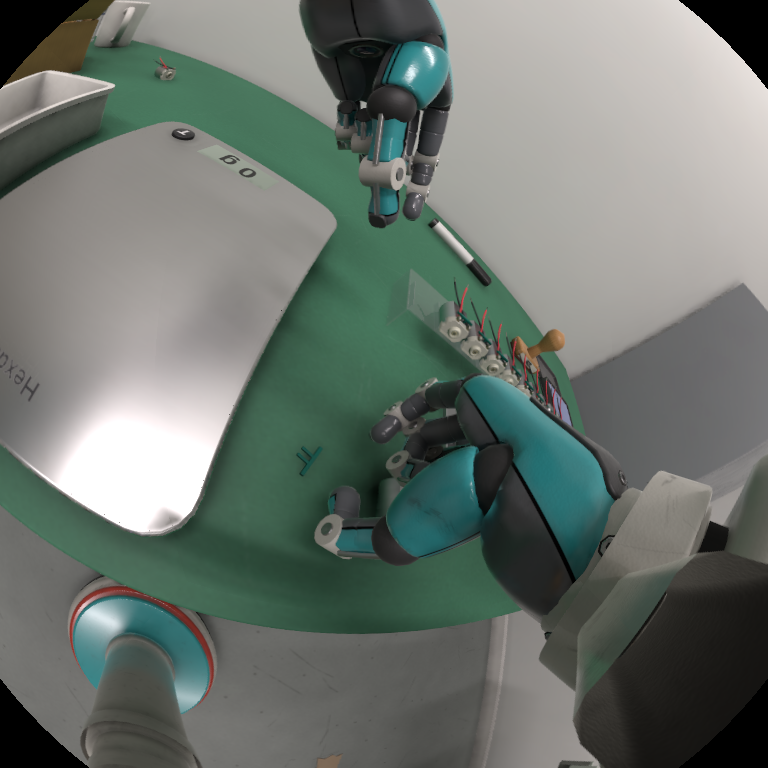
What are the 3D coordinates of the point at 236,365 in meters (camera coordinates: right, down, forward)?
(-0.053, -0.007, 0.095)

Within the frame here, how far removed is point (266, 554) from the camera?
89 millimetres

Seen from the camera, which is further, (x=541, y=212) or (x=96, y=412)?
(x=541, y=212)

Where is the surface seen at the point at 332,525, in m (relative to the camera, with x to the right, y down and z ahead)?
(-0.015, 0.042, 0.079)

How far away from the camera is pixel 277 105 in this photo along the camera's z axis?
27.6cm

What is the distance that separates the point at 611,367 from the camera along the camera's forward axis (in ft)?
2.22

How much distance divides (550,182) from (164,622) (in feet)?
3.91

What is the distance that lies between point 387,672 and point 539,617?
1.27 metres

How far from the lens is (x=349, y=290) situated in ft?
0.62

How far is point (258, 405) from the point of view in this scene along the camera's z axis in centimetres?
11.4

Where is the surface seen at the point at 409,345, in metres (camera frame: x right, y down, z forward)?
(0.018, -0.028, 0.209)

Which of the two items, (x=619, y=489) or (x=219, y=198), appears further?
(x=219, y=198)

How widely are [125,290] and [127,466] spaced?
6.2 cm

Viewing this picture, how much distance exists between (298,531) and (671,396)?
0.86 meters

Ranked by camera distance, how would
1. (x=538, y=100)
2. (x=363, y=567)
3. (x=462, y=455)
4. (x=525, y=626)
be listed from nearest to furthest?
(x=462, y=455) < (x=363, y=567) < (x=538, y=100) < (x=525, y=626)

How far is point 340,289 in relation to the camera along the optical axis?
18.3 centimetres

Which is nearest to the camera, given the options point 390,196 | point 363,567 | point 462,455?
point 462,455

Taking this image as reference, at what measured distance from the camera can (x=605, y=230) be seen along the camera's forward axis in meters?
0.43

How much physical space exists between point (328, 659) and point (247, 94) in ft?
4.59

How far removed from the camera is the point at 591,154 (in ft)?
1.05

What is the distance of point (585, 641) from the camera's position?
15 millimetres

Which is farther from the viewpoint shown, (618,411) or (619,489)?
(618,411)

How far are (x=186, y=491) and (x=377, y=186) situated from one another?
107mm
